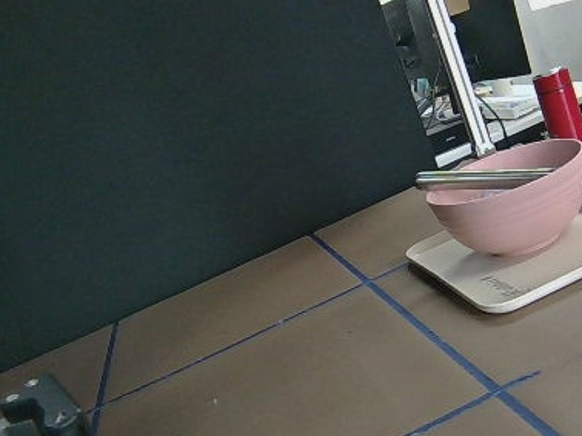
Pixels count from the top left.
**In this image, which is closer: pixel (316,87) or pixel (217,315)?**
That would be pixel (217,315).

**Give the depth of pixel (143,197) relative to the camera.**
The camera is 1302mm from pixel (143,197).

**How much distance separates the camera from pixel (384,34)?**
1372mm.

**I'd like the distance from the camera to pixel (170,398).**
That's 879mm.

